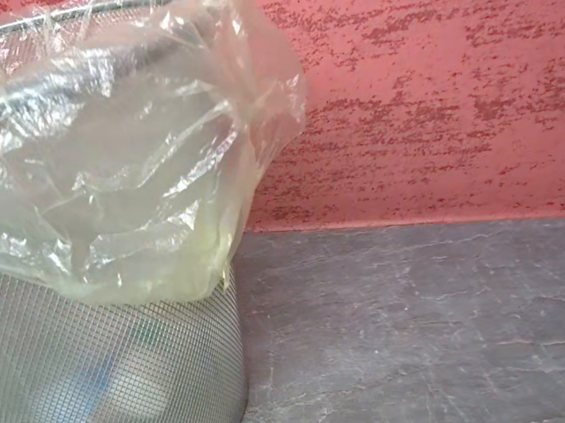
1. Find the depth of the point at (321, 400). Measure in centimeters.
38.3 centimeters
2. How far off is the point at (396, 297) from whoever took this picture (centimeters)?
48.3 centimeters
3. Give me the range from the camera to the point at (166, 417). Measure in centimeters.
29.0 centimeters
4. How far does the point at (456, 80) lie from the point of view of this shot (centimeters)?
53.9 centimeters
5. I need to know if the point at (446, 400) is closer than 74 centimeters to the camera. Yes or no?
Yes
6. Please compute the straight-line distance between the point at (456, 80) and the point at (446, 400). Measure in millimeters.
311 millimeters
